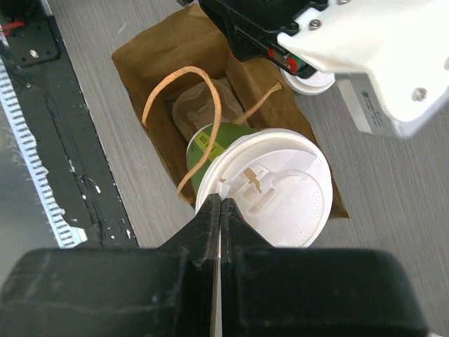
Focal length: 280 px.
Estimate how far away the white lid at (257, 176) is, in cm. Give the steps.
Actual size ≈ 7.2 cm
Endpoints: (216, 158), (330, 209)
Apparent size = √((330 − 216)² + (209 − 158)²) = 125 px
Depth = focal length × actual size ÷ apparent size = 280 × 7.2 ÷ 125 = 16.1 cm
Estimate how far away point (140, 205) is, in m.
0.489
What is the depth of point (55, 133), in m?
0.464
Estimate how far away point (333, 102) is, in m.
0.514
